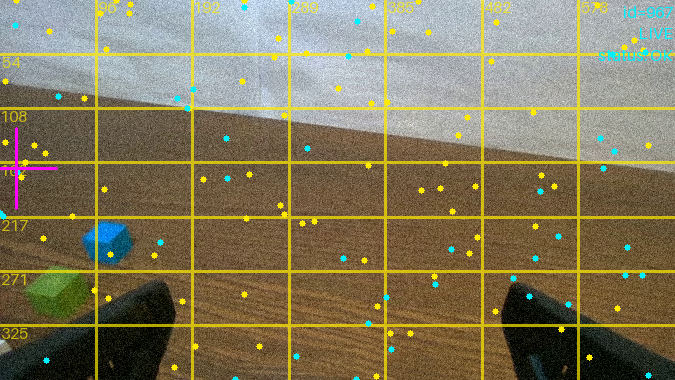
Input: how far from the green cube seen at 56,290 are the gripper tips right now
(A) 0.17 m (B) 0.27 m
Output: B
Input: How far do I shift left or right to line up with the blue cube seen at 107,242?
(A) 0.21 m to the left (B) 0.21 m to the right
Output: A
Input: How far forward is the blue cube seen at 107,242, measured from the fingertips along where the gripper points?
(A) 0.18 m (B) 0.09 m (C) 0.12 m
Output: A
